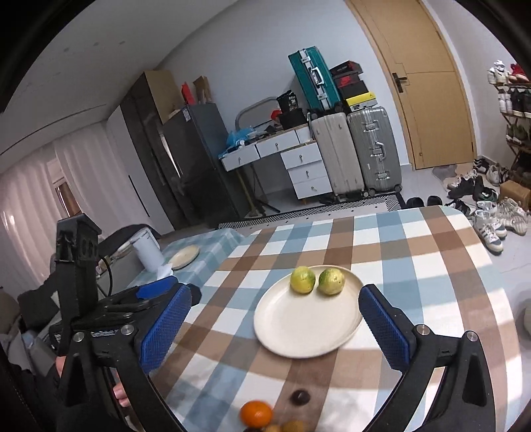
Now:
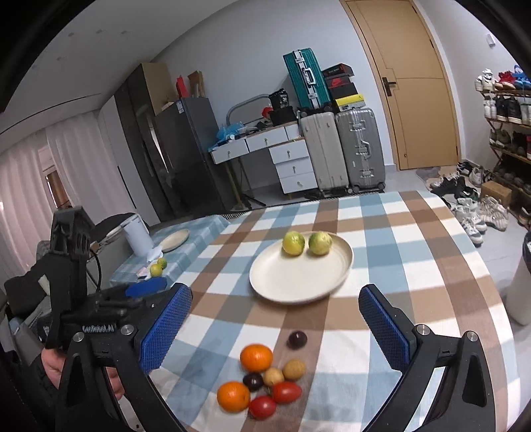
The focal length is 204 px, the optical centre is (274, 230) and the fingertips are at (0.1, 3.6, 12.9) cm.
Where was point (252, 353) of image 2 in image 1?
[253, 411]
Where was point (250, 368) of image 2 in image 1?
[250, 424]
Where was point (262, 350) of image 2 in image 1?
[263, 408]
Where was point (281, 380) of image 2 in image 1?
out of view
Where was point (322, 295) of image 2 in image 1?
[330, 349]
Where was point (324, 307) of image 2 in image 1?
[332, 360]
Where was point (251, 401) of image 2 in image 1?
out of view
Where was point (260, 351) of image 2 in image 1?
[260, 409]
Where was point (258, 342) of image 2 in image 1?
[259, 399]
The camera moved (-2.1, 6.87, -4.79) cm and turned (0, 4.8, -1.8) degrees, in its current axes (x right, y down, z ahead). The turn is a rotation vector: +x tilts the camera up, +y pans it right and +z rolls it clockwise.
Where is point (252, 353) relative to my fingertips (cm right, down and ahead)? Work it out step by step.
In image 1: (253, 411)
Lens distortion: too large to triangulate
Depth by eye ≈ 21.8 cm
Right of the camera ≈ -2.7 cm
Down from the camera ≈ 15.2 cm
Offset = (right, down, depth) − fingertips = (-2.7, 15.2, 21.8) − (0.1, 3.6, 12.9) = (-2.8, 11.6, 8.9) cm
If I closed now, would that point be between the fingertips? no
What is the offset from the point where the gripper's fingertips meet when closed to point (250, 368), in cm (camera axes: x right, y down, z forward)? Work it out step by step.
In image 1: (250, 424)
Lens distortion: too large to triangulate
Depth by eye ≈ 20.8 cm
Right of the camera ≈ -3.0 cm
Down from the camera ≈ 17.0 cm
Offset = (right, down, depth) − fingertips = (-3.0, 17.0, 20.8) − (0.1, 3.6, 12.9) = (-3.1, 13.4, 7.9) cm
If I closed now, would that point be between the fingertips? no
